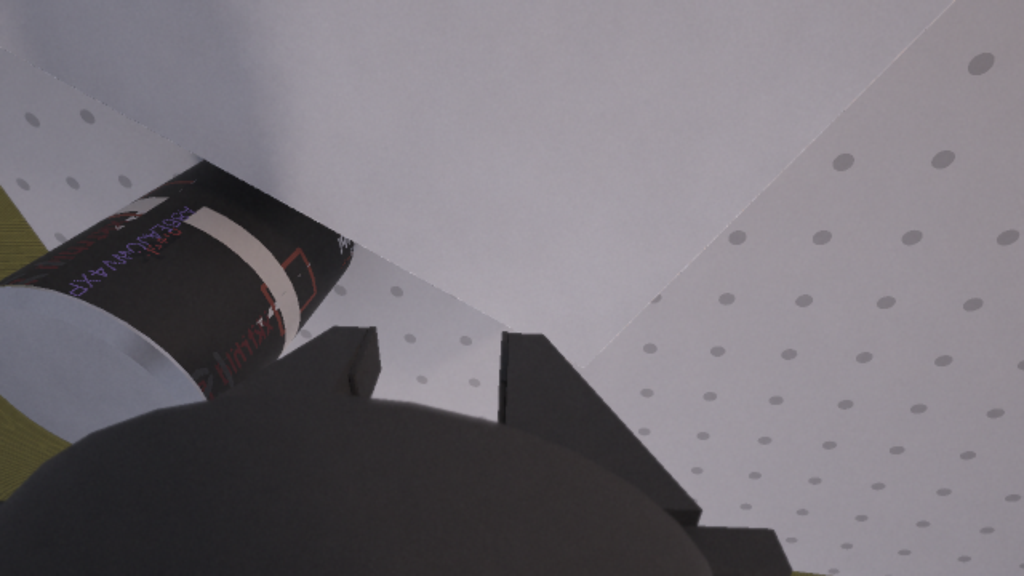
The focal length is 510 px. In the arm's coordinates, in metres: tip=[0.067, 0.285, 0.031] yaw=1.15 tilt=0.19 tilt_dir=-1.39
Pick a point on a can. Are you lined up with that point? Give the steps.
Can: at (162, 303)
Where the gripper would land: (498, 212)
Gap right in the image ≈ -0.087 m
Gap up in the image ≈ -0.020 m
Image right, in the arm's axes = (cos(yaw), sin(yaw)) = (cos(1.15), sin(1.15)) = (0.408, 0.913)
Image up, in the arm's axes = (-sin(yaw), cos(yaw)) = (-0.913, 0.408)
Move = gap right * image right + gap up * image up = -0.087 * (0.408, 0.913) + (-0.020) * (-0.913, 0.408) = (-0.017, -0.088) m
Target = tip + move = (0.067, 0.285) + (-0.017, -0.088) = (0.050, 0.197) m
Distance to move = sqrt((-0.017)^2 + (-0.088)^2) = 0.090 m
Lined up (within 0.02 m)? 0.090 >= 0.02, so no
